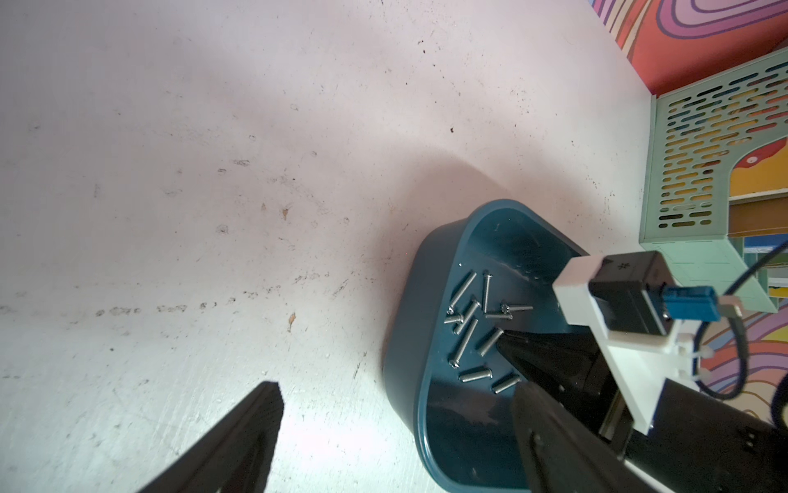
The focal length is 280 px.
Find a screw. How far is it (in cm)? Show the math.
Pixel: (472, 327)
Edges: (452, 366), (471, 322)
Size in pixels = √((471 - 452)² + (366 - 322)²) = 48 px
Actual size ≈ 3.9 cm
Depth = focal length × actual size / size in pixels = 280 × 3.9 / 48 = 22.8 cm
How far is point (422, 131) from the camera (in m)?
0.228
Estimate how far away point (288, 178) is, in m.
0.174
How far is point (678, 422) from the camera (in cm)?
16.4
